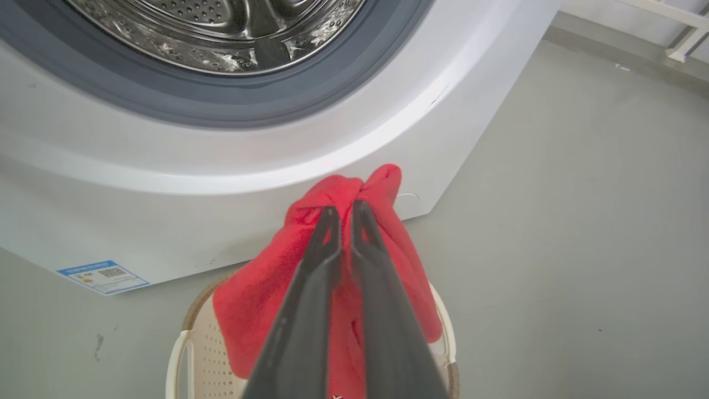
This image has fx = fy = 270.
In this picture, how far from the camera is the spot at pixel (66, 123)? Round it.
About 0.22m from the camera.
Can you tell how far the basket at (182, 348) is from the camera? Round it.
Its depth is about 0.29m.
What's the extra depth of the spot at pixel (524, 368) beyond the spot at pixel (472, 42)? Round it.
Depth difference is 0.17m.
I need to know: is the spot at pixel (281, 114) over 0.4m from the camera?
no
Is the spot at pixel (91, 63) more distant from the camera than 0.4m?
no
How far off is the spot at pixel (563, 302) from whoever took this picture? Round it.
About 0.52m from the camera.
